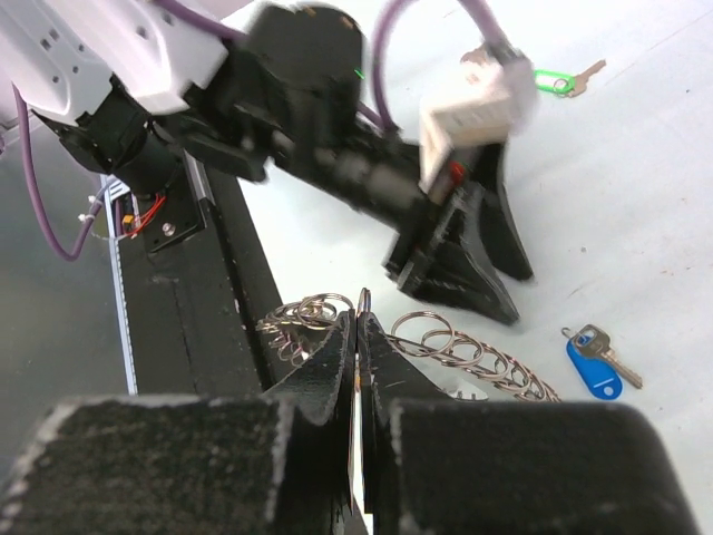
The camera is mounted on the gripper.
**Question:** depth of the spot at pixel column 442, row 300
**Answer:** About 31.8 cm from the camera.

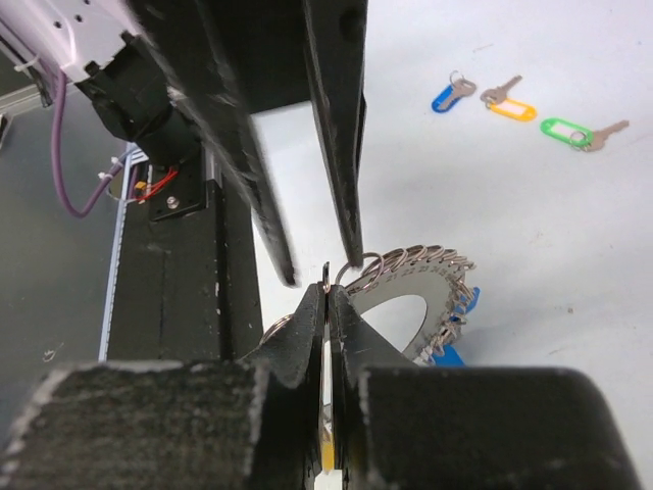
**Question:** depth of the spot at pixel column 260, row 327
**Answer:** About 36.9 cm from the camera.

